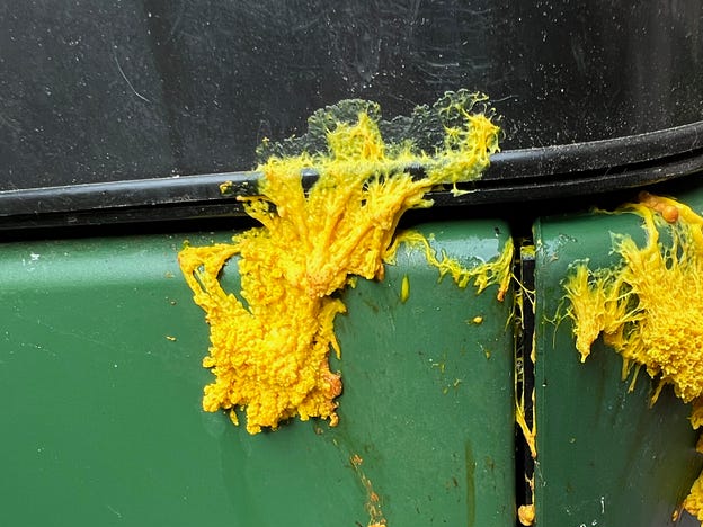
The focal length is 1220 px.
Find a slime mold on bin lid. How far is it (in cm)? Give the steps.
Pixel: (325, 247)
Opposite edges: (206, 409), (463, 91)
Apparent span = sqrt((463 - 206)^2 + (409 - 91)^2) = 409 px
True span: about 18.4 cm
Distance = focal length * true span / apparent span = 1220 * 18.4 / 409 = 54.9 cm
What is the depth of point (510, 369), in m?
0.561
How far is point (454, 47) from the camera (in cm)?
52.2
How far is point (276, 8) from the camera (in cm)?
51.9
